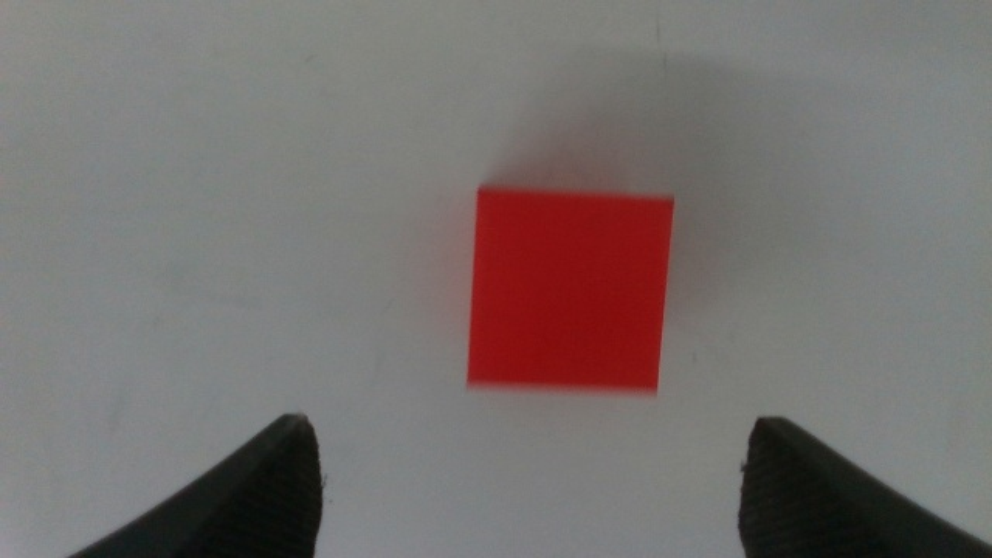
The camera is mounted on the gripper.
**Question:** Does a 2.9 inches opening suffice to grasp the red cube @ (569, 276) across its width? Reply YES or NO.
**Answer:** YES.

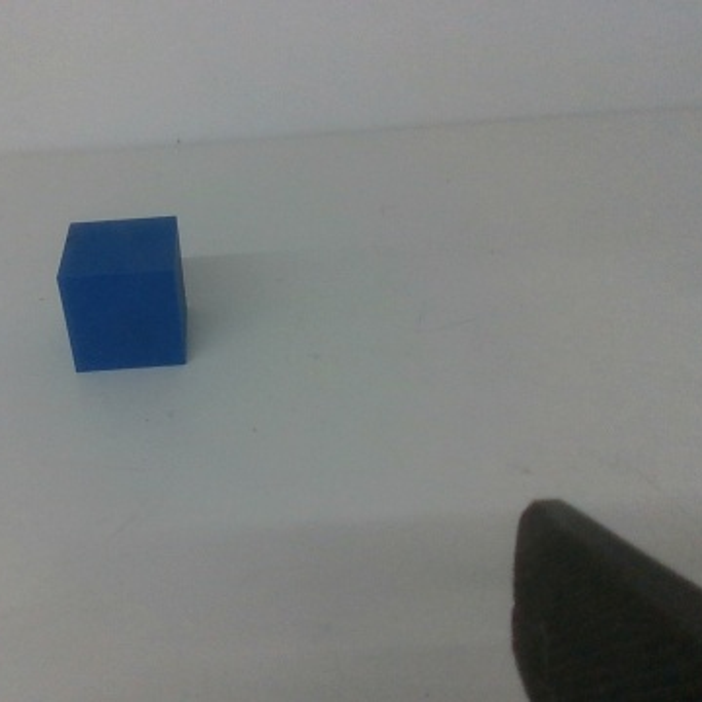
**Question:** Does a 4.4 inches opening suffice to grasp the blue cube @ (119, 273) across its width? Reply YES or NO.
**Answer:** YES.

